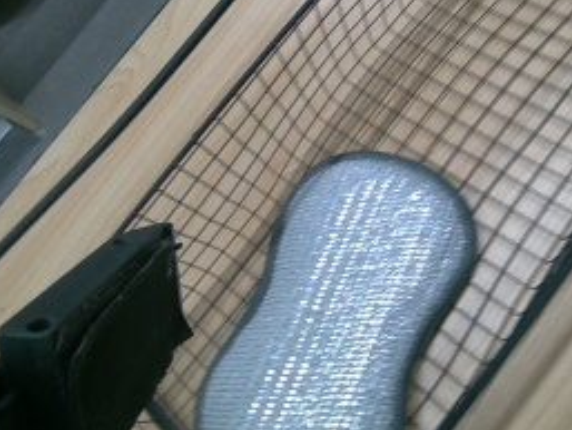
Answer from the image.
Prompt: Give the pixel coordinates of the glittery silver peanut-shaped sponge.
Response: [339, 317]

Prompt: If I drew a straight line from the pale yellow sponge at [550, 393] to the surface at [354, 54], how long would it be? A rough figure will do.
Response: No pale yellow sponge in view, so I can't say.

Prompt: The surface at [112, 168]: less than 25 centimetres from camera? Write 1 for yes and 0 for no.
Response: 0

